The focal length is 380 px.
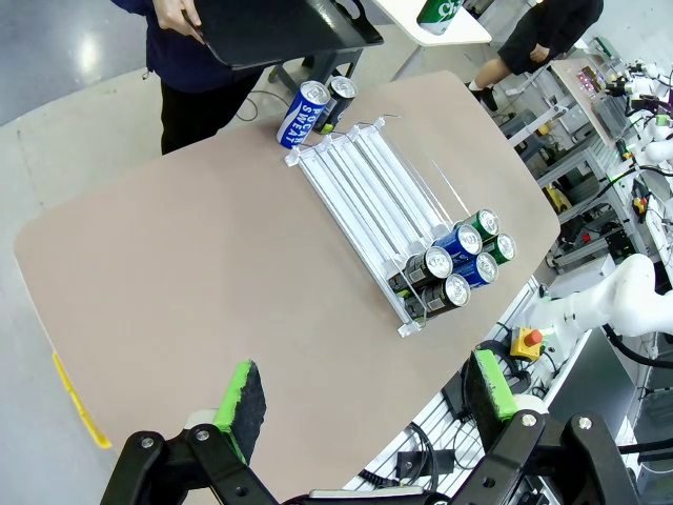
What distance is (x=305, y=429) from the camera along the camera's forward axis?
1.714 feet

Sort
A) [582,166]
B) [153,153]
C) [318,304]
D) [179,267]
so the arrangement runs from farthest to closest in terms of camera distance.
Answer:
[582,166] > [153,153] > [318,304] > [179,267]

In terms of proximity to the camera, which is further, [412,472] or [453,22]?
[453,22]

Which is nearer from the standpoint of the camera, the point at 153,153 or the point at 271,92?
the point at 153,153

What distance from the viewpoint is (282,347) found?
1.813 ft

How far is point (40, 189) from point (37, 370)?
72.0cm

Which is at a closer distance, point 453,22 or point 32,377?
point 32,377

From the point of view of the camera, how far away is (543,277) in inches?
91.70

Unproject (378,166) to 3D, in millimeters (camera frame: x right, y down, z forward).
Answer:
(84, -180, 742)

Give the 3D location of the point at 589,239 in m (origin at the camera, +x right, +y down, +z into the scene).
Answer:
(1.741, -0.124, 2.215)

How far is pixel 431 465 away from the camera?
711 mm

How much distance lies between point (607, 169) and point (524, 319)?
153.3cm

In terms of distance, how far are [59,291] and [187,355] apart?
21.0 centimetres

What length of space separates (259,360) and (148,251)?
0.743 ft

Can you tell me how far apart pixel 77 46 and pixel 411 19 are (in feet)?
5.54

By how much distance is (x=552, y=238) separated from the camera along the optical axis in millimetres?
973

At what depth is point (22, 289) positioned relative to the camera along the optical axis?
1.08m

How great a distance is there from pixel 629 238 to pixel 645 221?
0.511 feet

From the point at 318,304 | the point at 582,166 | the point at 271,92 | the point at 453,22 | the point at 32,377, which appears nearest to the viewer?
the point at 318,304

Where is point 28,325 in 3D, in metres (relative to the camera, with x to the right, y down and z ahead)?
(-1.122, 0.249, 1.054)

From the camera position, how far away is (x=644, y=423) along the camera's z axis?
93.53 inches

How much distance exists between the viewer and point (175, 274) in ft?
1.70

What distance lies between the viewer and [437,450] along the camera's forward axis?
2.470 feet
